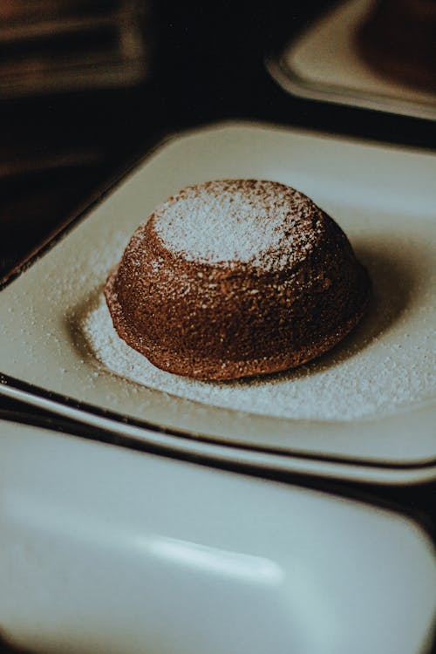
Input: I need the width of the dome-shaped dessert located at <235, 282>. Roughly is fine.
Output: Approx. 3 inches.
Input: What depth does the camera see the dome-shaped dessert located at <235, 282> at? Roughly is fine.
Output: Approx. 13 inches.
